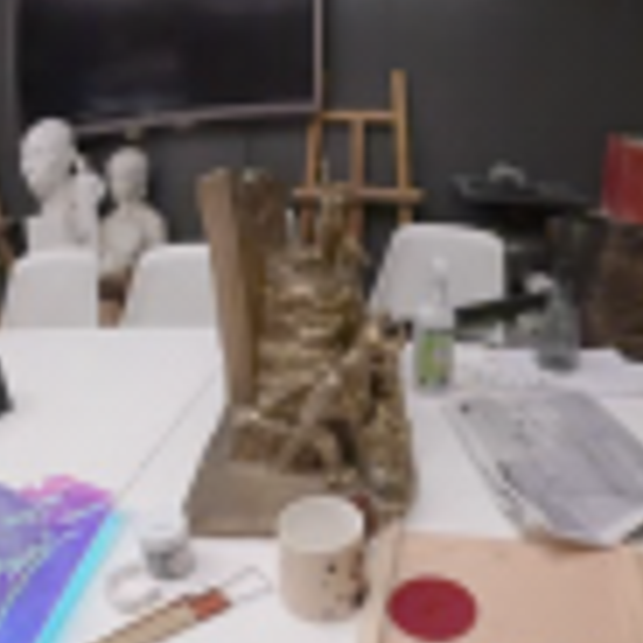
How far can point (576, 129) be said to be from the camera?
237.6 cm

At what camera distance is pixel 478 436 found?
2.779 feet

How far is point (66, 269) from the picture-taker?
191.0cm

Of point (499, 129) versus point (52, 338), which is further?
point (499, 129)

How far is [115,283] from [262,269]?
6.248 ft

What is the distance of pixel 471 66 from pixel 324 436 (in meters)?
2.17

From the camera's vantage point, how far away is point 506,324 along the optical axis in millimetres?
1949

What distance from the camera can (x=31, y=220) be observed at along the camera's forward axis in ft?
8.21

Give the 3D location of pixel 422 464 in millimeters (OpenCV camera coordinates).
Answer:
(138, 193, 809)

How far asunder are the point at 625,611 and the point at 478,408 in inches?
17.34

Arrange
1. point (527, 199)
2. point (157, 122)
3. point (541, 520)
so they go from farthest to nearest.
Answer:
1. point (157, 122)
2. point (527, 199)
3. point (541, 520)

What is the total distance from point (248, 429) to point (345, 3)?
2.23 metres

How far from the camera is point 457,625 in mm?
526

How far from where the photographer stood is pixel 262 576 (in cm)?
60.4

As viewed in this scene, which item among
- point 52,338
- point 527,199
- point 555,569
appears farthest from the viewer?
point 527,199

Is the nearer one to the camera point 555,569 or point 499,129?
point 555,569

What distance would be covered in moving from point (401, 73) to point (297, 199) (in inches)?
27.77

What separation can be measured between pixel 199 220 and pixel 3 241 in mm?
1029

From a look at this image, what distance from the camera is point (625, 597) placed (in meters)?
0.54

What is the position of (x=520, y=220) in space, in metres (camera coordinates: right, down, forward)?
(0.817, -0.454, 2.464)

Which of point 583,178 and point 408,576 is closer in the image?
point 408,576

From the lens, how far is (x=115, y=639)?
51.5 centimetres

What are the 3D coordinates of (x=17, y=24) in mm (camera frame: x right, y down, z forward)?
(-1511, -1574, 2468)
